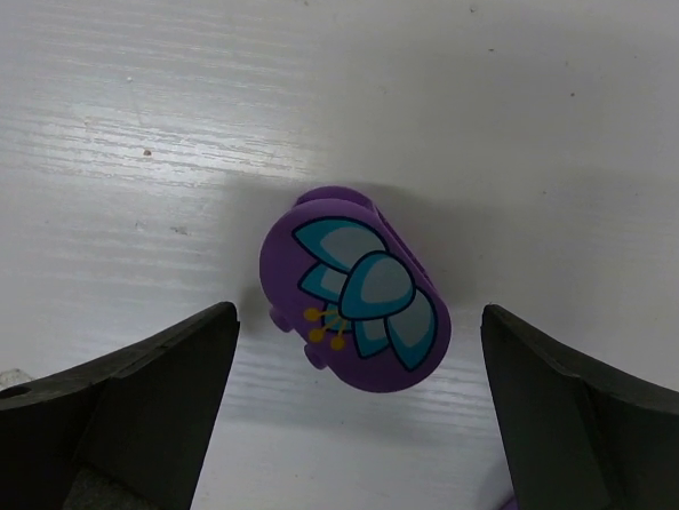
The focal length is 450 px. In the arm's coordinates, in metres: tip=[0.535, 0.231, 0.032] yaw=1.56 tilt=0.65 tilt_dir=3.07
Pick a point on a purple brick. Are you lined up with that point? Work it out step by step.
Purple brick: pixel (356, 288)
Where the gripper would land if it went straight down: (357, 313)
Error right in the image ≈ -0.001 m
Error up in the image ≈ 0.016 m
Image right, in the arm's axes = (cos(yaw), sin(yaw)) = (cos(1.56), sin(1.56)) = (0.011, 1.000)
Image up, in the arm's axes = (-sin(yaw), cos(yaw)) = (-1.000, 0.011)
Move = error right × image right + error up × image up = -0.001 × (0.011, 1.000) + 0.016 × (-1.000, 0.011) = (-0.016, -0.001) m
New position = tip + move = (0.535, 0.231) + (-0.016, -0.001) = (0.519, 0.230) m
Length of the move = √((-0.016)² + (-0.001)²) = 0.016 m
Lined up (within 0.02 m)? 0.016 < 0.02, so yes
